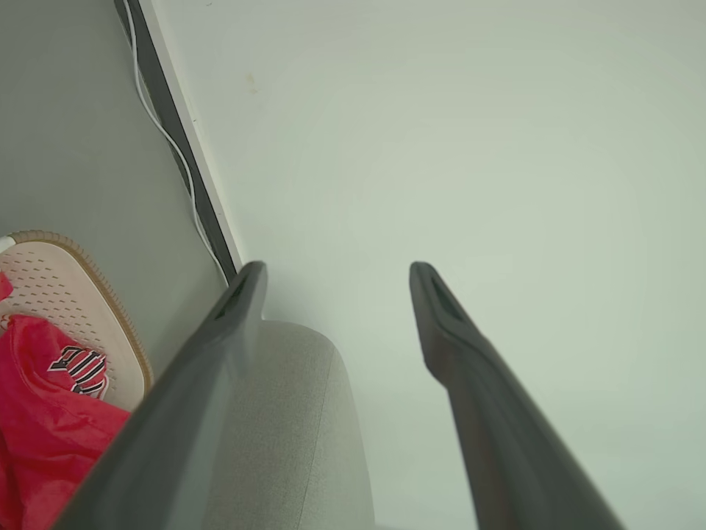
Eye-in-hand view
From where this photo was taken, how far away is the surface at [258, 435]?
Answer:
about 551 mm
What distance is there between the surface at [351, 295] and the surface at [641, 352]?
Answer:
about 556 mm
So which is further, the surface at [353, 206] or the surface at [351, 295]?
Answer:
the surface at [351, 295]
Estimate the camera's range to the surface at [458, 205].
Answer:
about 640 mm
